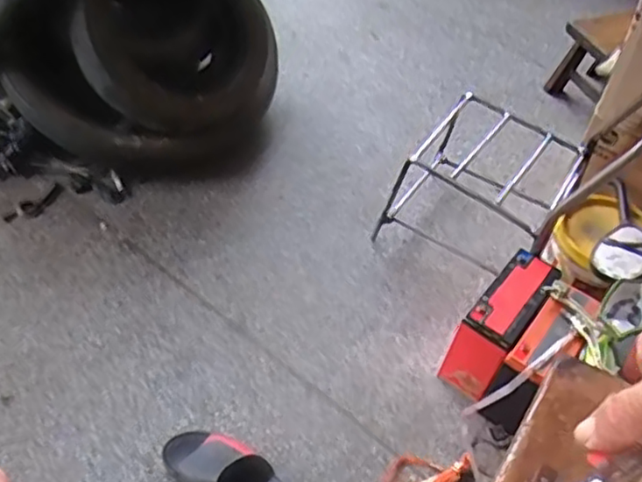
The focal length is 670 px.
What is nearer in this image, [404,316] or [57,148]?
[404,316]

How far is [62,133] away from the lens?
125.1 centimetres

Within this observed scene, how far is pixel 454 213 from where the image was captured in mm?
1331

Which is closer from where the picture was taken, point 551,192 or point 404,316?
point 404,316

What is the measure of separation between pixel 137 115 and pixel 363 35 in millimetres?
782

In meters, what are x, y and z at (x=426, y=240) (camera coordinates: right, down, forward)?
(0.200, -0.001, 1.256)

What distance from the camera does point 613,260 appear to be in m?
1.017

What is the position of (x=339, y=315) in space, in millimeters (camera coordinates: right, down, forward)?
(32, 128, 1142)

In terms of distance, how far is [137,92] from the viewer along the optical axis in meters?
1.205

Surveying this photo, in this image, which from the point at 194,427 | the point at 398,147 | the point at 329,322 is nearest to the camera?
the point at 194,427

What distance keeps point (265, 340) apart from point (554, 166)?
31.70 inches

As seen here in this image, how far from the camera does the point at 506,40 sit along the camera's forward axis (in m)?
1.836

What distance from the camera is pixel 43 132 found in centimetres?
126.9

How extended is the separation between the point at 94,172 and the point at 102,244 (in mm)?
183

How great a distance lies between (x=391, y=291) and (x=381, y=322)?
7.1 cm

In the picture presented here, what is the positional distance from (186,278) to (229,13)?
0.573 m

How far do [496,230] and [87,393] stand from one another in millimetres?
788

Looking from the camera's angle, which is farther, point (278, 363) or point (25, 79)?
point (25, 79)

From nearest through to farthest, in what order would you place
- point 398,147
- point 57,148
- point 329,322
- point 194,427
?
point 194,427, point 329,322, point 57,148, point 398,147

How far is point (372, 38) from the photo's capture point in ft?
5.842

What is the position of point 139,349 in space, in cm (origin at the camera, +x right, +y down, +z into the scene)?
(-28.7, 17.2, 105.6)

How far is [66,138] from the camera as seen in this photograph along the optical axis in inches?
49.41

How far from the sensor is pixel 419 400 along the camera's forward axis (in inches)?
41.42
